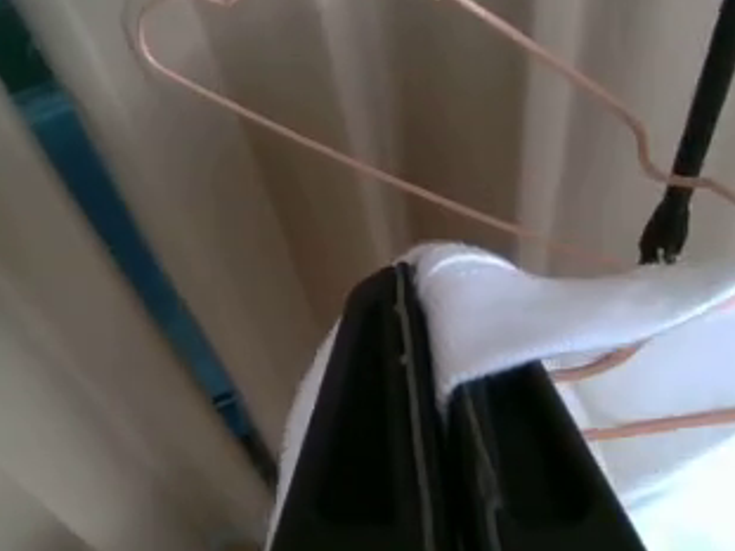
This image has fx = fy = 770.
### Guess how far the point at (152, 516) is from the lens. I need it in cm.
The camera is 111.8 cm from the point at (152, 516).

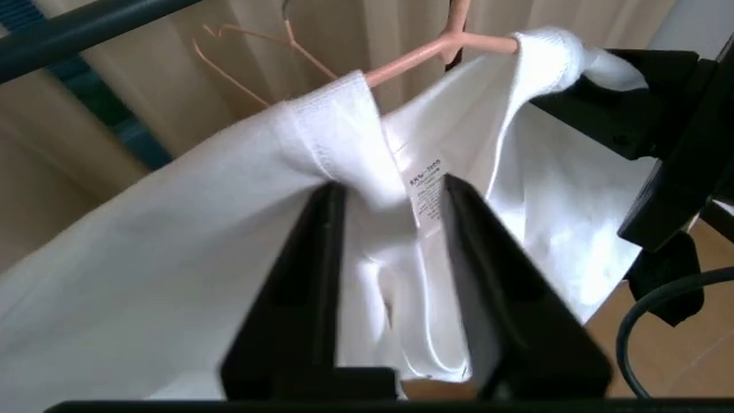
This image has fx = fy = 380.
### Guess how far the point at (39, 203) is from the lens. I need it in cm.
The camera is 55.8 cm from the point at (39, 203).

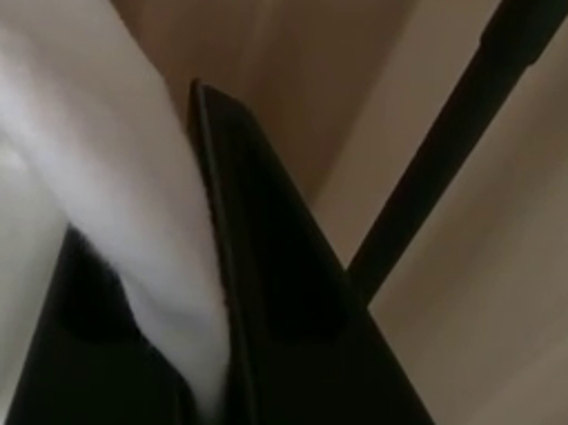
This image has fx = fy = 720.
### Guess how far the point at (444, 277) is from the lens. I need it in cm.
The camera is 70.6 cm from the point at (444, 277).

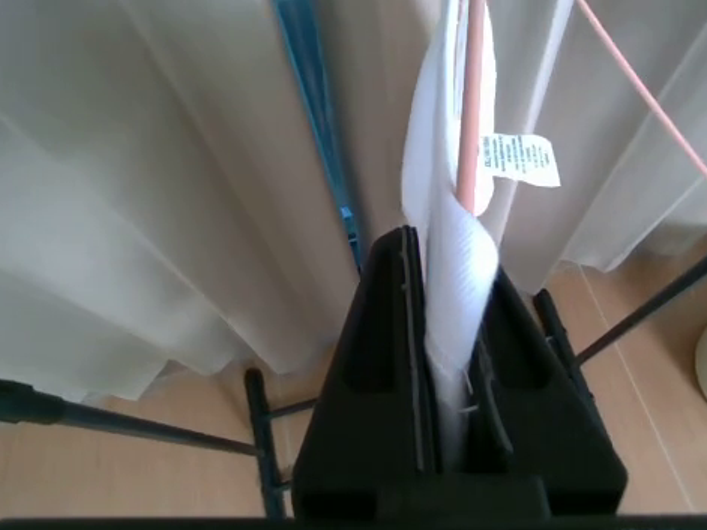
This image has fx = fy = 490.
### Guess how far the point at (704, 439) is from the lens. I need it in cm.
The camera is 105.3 cm from the point at (704, 439).

